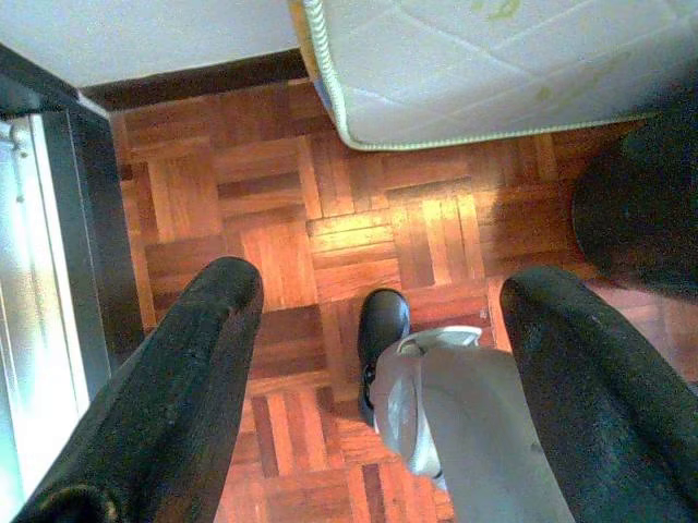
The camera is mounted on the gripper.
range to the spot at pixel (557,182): 643 mm
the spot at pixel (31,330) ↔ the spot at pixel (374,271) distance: 465 mm
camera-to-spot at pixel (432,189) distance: 650 mm
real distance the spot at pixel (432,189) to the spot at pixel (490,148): 104 mm
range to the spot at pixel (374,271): 655 mm
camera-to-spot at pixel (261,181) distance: 659 mm
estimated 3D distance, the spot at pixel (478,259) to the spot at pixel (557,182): 164 mm
